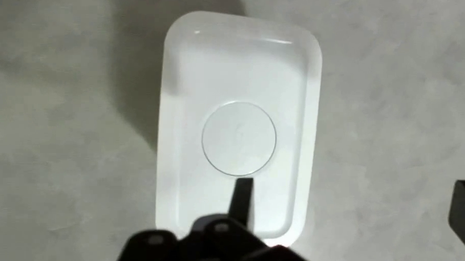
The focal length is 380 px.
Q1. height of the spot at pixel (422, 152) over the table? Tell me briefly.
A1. Its height is 0.0in.

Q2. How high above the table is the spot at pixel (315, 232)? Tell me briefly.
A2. It's 0.0in up.

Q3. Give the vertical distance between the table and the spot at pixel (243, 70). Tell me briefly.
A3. It's 6.3in up.

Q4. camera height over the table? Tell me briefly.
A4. The camera is at 16.4in.

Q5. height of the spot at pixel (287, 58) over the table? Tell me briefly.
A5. It's 6.3in up.

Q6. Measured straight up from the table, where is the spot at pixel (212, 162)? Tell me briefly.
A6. Its height is 6.3in.

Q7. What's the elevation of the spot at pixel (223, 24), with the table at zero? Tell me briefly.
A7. Its height is 6.3in.

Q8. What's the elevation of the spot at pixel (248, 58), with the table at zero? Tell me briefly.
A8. Its height is 6.3in.

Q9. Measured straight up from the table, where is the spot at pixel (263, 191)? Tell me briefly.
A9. Its height is 6.3in.

